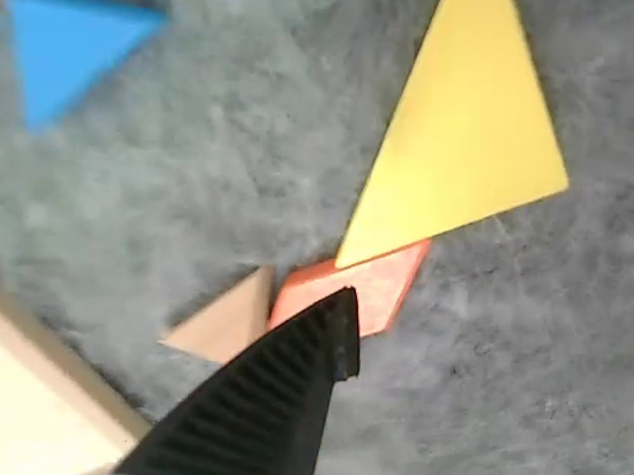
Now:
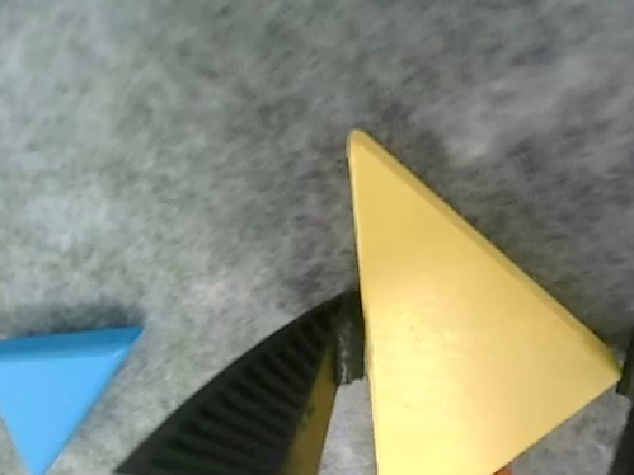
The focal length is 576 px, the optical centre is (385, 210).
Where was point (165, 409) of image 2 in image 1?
[162, 101]
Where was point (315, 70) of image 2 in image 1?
out of view
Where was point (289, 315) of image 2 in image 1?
[297, 42]
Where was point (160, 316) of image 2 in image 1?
[187, 11]
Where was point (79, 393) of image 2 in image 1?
[102, 51]
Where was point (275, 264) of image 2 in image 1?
out of view
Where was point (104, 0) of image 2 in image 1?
out of view
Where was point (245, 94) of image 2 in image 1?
out of view
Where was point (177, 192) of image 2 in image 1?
out of view
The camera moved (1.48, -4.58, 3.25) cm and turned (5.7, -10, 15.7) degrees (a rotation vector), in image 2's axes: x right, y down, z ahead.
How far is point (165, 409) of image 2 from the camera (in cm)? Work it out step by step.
Match in image 1: (162, 101)
Lens distortion: small
Corrected for the turn = (162, 101) rotated by (-5.7, 10, -15.7) degrees = (260, 210)
Shift in y = 210 - 409 = -199 px
Pixels from centre = 210 - 210 = 0 px
Depth = (focal length · move down - pixels from centre · move ahead) / shift = (576 · (-4.58) - 0 · 3.25) / (-199) = (-2638.08 - 0) / (-199) = -2638.08 / (-199) = 13.3 cm
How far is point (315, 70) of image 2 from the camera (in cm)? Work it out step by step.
Match in image 1: out of view, so can't triangulate
Depth by eye ≈ 10.0 cm
